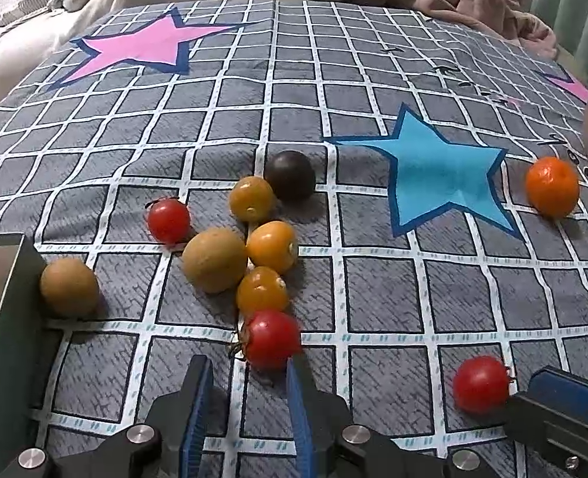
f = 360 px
Q1. The checked cloth seen at (x=422, y=282) vs the tray seen at (x=11, y=294), which is nearer the lens?
A1. the tray

Q2. The red tomato seen at (x=271, y=339) vs the surface at (x=349, y=473), which is nearer the lens?
A2. the surface at (x=349, y=473)

Q3. The orange seen at (x=551, y=184) vs the surface at (x=427, y=327), which is nearer the lens?
A3. the surface at (x=427, y=327)

Q4. The surface at (x=499, y=130) vs the surface at (x=485, y=233), which is nearer the lens?
A4. the surface at (x=485, y=233)

Q5. The surface at (x=79, y=322) vs the surface at (x=357, y=101), which is nearer the lens?
A5. the surface at (x=79, y=322)

Q6. Give me the direct distance from the checked cloth seen at (x=422, y=282) to the surface at (x=485, y=233).
A6. 5.6 centimetres

Q7. How far is the surface at (x=513, y=128) located from the red tomato seen at (x=271, y=339)?
A7. 27.6 centimetres

Q8. Guess how far the surface at (x=513, y=128) is from the lens.
A8. 26.1 centimetres

